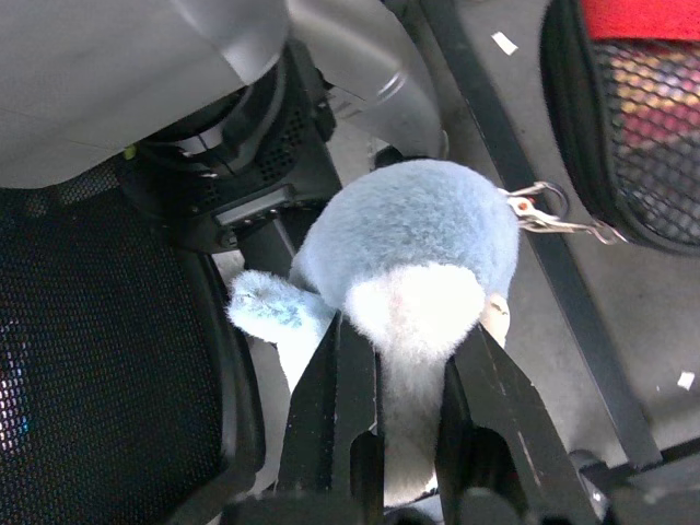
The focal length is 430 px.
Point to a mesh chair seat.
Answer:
(98, 329)

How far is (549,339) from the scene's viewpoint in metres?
0.665

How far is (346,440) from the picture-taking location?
6.2 cm

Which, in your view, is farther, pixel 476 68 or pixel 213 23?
pixel 476 68

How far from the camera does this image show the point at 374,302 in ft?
0.245

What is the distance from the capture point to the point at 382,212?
0.265 ft

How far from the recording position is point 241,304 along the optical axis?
91 millimetres

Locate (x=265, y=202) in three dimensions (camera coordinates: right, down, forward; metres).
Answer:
(-0.041, -0.031, 0.223)

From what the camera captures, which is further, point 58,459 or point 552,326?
point 552,326

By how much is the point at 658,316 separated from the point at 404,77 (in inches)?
22.39

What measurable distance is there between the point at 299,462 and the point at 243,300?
3.9 centimetres

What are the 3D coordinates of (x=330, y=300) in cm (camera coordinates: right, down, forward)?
(-0.2, 0.7, 8.3)

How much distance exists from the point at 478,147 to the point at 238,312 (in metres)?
0.669

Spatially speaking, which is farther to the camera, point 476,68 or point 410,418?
point 476,68

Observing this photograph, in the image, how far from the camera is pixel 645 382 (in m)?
0.631

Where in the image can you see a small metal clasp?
(546,213)

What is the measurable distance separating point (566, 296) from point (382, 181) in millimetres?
662

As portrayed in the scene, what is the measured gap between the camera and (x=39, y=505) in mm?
345

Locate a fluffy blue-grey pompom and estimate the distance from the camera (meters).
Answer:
(417, 235), 0.077 meters

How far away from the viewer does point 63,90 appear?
0.368 ft
